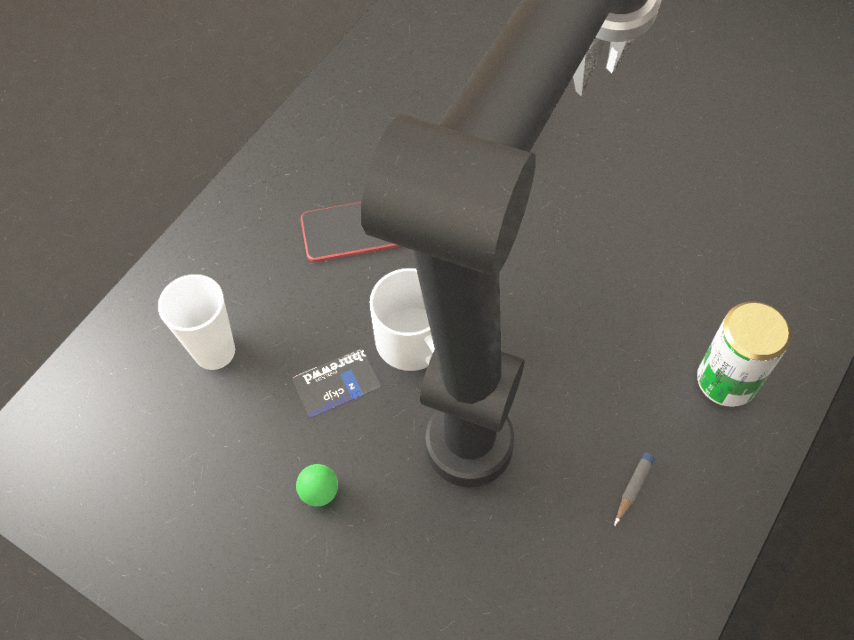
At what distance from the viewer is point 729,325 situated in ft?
3.07

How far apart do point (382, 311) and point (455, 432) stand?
20.3cm

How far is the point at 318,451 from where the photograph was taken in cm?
101.1

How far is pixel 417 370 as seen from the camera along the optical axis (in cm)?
105.4

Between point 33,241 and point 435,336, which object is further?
point 33,241

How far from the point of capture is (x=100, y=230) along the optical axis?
7.127 feet

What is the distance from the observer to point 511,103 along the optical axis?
53.2 centimetres

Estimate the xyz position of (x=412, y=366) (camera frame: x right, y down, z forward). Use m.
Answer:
(-0.016, 0.052, 1.045)

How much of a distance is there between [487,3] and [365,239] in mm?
430

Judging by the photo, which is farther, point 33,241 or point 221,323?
point 33,241

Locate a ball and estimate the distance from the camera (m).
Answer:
[317,484], 0.949 m

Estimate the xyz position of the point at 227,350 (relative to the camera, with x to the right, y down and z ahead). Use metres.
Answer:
(-0.220, 0.034, 1.039)

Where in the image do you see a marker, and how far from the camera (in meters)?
(635, 484), 0.972 meters

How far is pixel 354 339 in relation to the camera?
107.5cm

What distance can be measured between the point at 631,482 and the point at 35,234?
65.85 inches

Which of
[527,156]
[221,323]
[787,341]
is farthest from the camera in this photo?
[221,323]

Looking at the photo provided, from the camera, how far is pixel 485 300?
61.6 centimetres

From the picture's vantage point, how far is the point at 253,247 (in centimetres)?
113.7

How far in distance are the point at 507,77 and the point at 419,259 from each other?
0.12m
